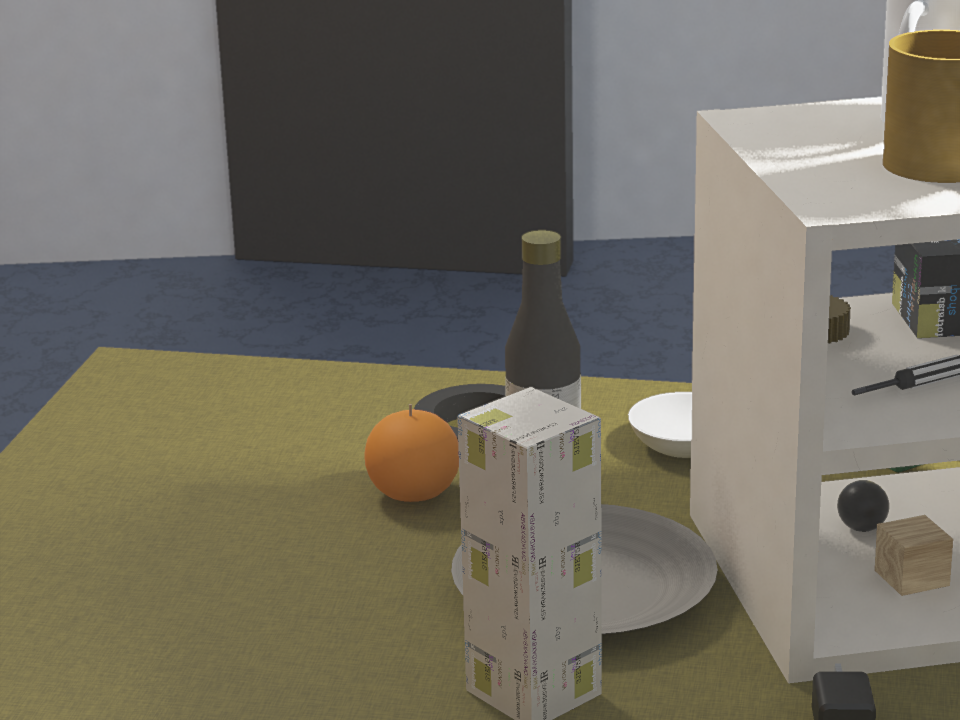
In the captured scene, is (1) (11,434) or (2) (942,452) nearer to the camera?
(2) (942,452)

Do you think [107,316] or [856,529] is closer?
[856,529]

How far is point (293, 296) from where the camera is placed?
4.696 meters

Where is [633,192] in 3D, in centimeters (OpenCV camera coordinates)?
(35.8, -39.1, 493.4)

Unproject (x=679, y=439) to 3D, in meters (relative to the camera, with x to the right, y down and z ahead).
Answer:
(0.167, 0.066, 1.766)

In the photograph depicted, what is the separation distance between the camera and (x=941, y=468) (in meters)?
1.769

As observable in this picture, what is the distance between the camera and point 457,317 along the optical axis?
456.1cm

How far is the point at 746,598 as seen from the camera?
1.560 meters

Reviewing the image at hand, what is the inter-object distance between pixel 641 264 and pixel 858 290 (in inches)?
19.68

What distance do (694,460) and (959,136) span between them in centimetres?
38.7

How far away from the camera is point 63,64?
15.560 ft

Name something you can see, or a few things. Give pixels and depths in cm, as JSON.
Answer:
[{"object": "box", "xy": [531, 554], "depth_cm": 137.4}, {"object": "ball", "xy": [863, 505], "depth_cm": 161.2}]

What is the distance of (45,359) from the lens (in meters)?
4.408

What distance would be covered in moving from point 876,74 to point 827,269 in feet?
11.856

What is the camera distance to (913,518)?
61.74 inches

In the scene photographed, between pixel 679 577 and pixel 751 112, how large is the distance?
0.351 meters

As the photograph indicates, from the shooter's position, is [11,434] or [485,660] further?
[11,434]

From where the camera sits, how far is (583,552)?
1.408 m
